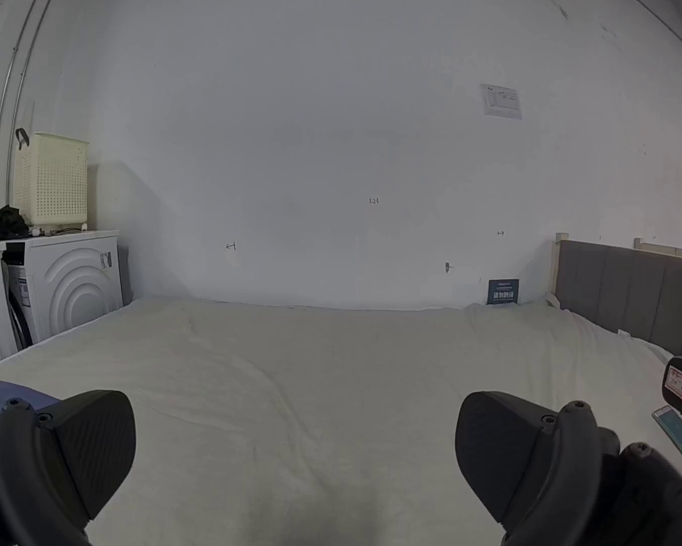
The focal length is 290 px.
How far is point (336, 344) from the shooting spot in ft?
2.78

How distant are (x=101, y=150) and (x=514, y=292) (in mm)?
2367

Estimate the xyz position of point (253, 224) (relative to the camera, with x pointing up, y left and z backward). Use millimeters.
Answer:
(217, 388, -1235)

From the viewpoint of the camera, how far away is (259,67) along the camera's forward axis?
110.0 centimetres

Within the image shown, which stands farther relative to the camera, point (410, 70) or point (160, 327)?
point (410, 70)

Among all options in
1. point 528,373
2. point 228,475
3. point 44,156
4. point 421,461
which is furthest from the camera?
point 44,156

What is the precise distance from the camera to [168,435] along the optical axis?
39.5 centimetres

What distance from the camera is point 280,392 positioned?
581 millimetres

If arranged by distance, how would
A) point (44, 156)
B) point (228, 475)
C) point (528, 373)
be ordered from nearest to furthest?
point (228, 475) < point (528, 373) < point (44, 156)

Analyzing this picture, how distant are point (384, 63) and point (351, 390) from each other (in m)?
1.32

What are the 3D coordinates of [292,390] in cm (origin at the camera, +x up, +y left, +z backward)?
(-25.8, 9.9, -59.0)

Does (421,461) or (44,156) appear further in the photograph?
(44,156)

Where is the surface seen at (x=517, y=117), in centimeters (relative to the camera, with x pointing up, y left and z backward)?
(73.0, -91.0, -113.4)

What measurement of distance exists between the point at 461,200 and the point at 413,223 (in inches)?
9.85

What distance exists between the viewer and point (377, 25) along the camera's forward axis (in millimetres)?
1056

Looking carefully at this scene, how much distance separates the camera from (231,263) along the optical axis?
4.153ft

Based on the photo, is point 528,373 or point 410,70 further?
point 410,70

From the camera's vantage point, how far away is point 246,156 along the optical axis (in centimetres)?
118.2

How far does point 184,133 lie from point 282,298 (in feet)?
3.12

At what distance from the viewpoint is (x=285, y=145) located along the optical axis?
1.17m

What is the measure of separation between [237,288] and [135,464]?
101.7cm

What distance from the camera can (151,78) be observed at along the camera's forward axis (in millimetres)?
1092

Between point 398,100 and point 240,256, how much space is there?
3.339ft
